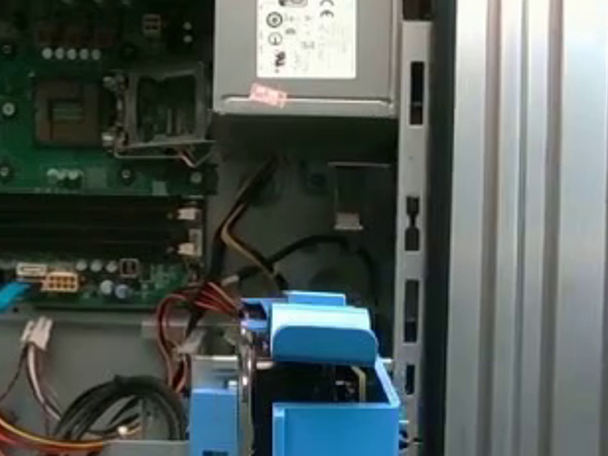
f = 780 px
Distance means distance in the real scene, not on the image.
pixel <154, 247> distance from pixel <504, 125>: 9.2 inches
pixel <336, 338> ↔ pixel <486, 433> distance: 16.0 inches
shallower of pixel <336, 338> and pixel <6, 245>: Pixel <336, 338>
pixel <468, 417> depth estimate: 19.7 inches
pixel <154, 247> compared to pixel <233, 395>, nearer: Pixel <233, 395>
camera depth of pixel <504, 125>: 20.0 inches
